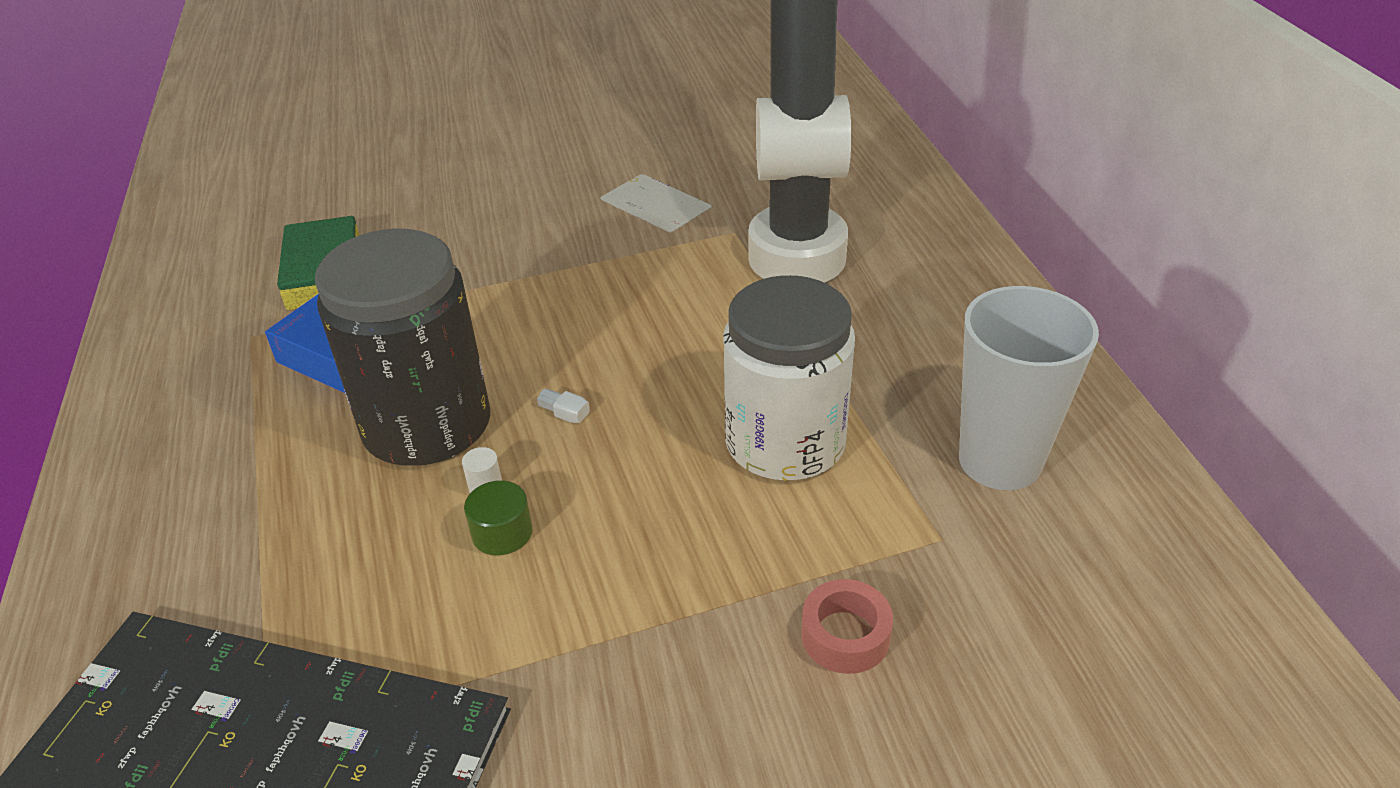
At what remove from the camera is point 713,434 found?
2.334 ft

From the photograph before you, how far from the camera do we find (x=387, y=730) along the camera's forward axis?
21.32 inches

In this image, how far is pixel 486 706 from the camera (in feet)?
1.805

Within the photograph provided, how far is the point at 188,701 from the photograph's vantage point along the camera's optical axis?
55.7 cm

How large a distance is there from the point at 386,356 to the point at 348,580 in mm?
133

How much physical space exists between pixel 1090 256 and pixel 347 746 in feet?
2.613

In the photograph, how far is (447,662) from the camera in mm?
584

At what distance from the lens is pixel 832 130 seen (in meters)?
0.755

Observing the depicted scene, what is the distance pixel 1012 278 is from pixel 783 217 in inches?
7.38

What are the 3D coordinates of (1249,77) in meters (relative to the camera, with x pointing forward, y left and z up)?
(0.771, -0.396, 0.228)

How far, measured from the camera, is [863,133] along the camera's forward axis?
1.013 metres

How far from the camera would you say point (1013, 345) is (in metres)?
0.662

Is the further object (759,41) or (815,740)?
(759,41)

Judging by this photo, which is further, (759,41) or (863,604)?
(759,41)

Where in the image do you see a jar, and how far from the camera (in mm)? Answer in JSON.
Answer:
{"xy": [404, 345], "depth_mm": 626}

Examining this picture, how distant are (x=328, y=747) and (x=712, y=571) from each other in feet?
0.740

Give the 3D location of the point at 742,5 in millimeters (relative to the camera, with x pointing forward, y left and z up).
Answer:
(1249, -50, 454)

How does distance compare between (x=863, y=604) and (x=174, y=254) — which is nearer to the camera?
(x=863, y=604)
